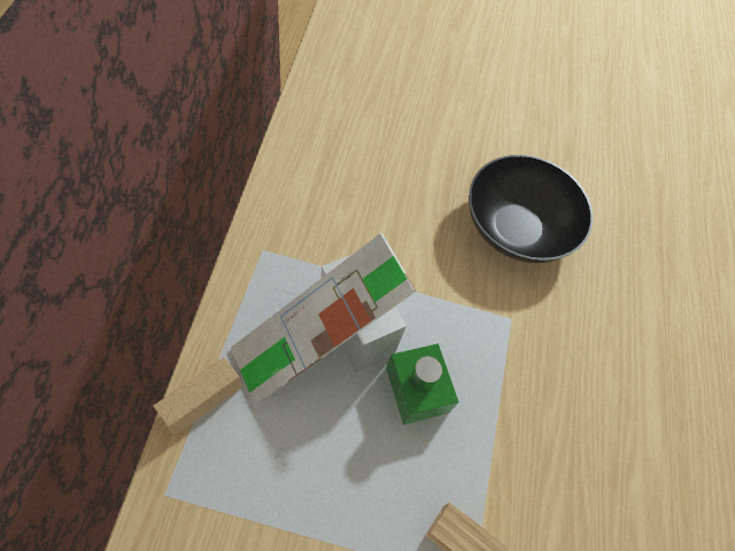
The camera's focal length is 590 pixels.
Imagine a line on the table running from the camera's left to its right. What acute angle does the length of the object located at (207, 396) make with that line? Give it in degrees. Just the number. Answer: 40
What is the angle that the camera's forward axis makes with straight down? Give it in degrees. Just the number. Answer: 29
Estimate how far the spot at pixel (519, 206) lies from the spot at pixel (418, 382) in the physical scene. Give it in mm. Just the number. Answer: 335
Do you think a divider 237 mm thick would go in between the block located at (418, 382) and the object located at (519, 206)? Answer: No.
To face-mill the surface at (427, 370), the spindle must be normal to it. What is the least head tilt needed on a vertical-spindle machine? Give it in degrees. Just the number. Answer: 0
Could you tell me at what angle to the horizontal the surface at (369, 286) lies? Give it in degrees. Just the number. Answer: 38
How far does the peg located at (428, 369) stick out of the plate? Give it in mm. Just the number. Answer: 37
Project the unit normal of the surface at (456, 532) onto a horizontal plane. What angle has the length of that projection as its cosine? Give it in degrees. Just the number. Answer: 90
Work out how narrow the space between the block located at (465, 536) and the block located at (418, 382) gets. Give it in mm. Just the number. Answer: 93
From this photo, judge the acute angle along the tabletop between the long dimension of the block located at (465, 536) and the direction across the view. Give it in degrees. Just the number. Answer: 36
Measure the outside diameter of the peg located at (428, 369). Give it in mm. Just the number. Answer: 28
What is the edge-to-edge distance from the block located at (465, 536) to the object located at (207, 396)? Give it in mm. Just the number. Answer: 253
